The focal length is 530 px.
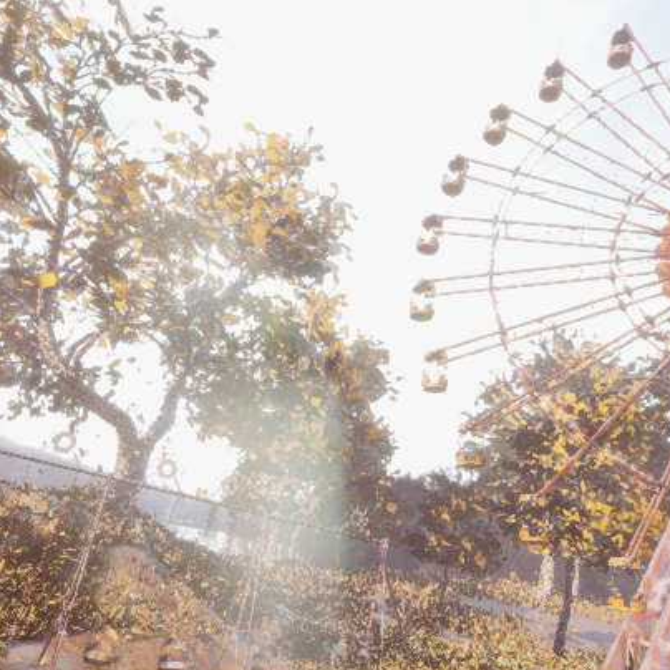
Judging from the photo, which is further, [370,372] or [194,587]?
[370,372]

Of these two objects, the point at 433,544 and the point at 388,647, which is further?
the point at 433,544

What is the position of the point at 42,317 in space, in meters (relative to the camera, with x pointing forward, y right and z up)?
(28.22, -15.38, 0.78)

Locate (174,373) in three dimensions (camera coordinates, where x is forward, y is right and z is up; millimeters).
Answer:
(36631, -11018, -2849)

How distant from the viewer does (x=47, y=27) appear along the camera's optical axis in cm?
1883

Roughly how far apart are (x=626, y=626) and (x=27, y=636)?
30349mm

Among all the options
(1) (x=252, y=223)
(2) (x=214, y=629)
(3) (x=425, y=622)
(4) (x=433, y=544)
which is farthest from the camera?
(4) (x=433, y=544)

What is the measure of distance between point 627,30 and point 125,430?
152 feet

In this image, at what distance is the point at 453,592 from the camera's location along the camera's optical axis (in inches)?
2219

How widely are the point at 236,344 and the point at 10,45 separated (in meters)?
17.5

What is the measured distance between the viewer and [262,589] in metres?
35.0

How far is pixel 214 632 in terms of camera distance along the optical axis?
2358 cm

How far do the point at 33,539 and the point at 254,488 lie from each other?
3780cm

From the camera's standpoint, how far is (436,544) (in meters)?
45.5

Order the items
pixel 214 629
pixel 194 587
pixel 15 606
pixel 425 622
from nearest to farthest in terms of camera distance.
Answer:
1. pixel 15 606
2. pixel 214 629
3. pixel 194 587
4. pixel 425 622

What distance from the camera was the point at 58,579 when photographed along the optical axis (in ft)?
71.3

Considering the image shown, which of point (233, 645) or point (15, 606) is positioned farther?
point (233, 645)

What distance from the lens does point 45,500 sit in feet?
85.4

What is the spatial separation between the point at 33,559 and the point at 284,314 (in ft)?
150

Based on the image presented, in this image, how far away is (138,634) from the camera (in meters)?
21.3

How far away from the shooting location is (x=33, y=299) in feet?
156

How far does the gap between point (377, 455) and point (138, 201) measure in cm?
4967

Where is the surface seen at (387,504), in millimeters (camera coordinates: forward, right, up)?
(57537, 5802, -19035)
